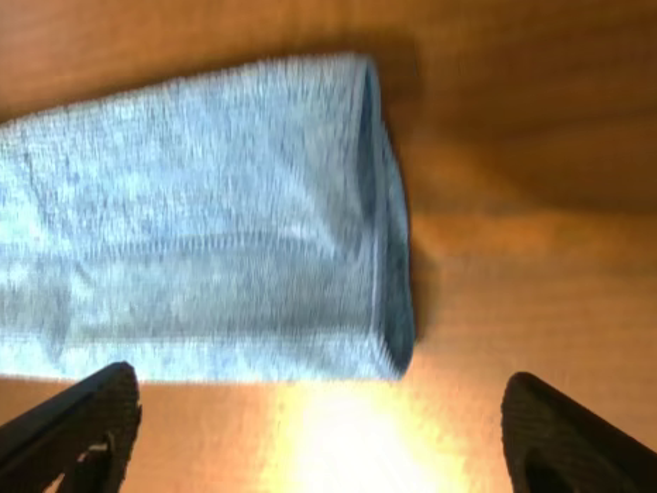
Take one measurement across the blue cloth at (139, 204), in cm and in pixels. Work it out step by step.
Real size ≈ 11.0 cm
Edges: (137, 90), (143, 377)
Size in pixels = sqrt((143 - 137)^2 + (377 - 90)^2) = 287 px
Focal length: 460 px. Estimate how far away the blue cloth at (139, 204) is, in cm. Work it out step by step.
Distance = focal length * real size / size in pixels = 460 * 11.0 / 287 = 17.6 cm
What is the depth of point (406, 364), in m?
0.151
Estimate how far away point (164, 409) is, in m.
0.207
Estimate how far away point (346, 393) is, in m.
0.175
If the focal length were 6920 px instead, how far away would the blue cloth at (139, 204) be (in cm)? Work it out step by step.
Distance = focal length * real size / size in pixels = 6920 * 11.0 / 287 = 265.2 cm
